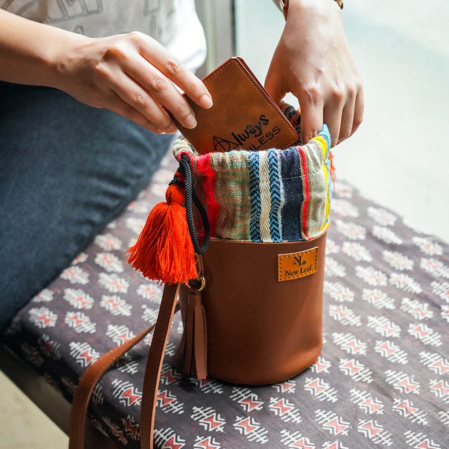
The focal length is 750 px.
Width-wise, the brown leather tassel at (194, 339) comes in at 0.03 m.
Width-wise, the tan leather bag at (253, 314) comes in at 0.15 m.
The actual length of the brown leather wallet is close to 0.12 m.
